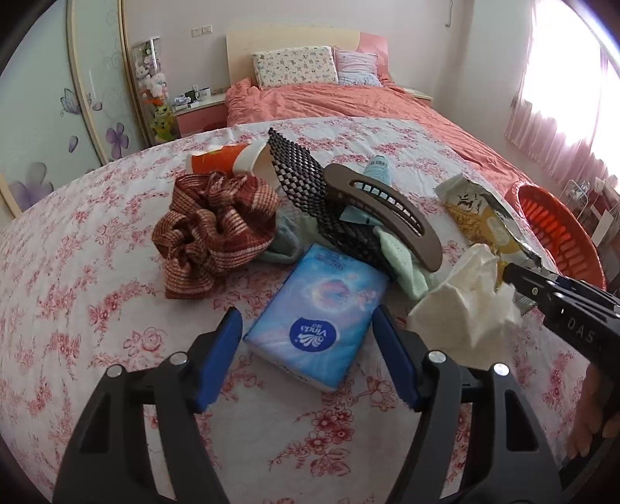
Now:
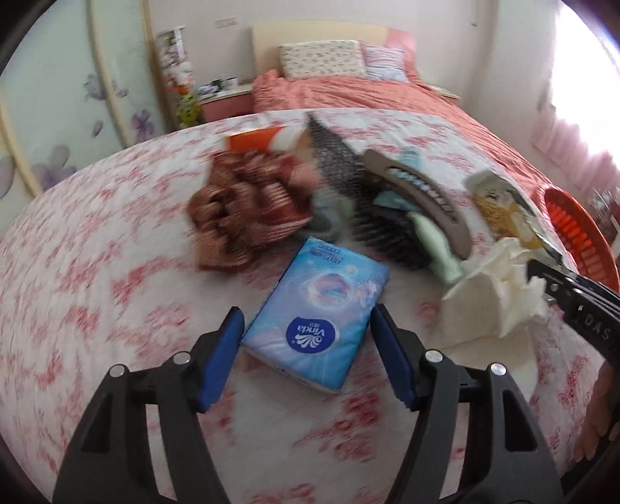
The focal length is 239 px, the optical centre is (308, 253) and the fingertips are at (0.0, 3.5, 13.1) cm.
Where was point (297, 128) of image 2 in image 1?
[261, 146]
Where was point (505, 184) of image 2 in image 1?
[478, 188]
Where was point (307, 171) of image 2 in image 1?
[269, 191]
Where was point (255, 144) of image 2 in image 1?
[219, 164]
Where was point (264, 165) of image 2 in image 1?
[227, 187]
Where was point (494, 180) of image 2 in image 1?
[466, 185]
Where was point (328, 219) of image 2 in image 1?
[292, 240]
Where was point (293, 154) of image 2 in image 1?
[255, 174]
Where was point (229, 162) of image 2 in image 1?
[193, 185]
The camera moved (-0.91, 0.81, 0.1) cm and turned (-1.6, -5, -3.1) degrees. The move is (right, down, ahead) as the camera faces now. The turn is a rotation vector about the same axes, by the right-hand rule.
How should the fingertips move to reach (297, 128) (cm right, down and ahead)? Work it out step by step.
In image 1: (261, 146)
Lens distortion: too large to triangulate
Depth by eye ≈ 16.4 cm
Right of the camera ≈ -0.9 cm
Down from the camera ≈ -9.4 cm
From the fingertips = (right, down, depth) - fingertips = (-0.9, -9.4, 16.4) - (0.0, 3.5, 13.1) = (-0.9, -12.9, 3.3) cm
Between the fingers? no
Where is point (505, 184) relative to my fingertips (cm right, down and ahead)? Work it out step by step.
In image 1: (478, 188)
Lens distortion: too large to triangulate
Depth by eye ≈ 15.3 cm
Right of the camera ≈ 17.7 cm
Down from the camera ≈ -6.2 cm
From the fingertips = (right, down, depth) - fingertips = (17.7, -6.2, 15.3) - (0.0, 3.5, 13.1) = (17.7, -9.7, 2.2) cm
Between the fingers? no
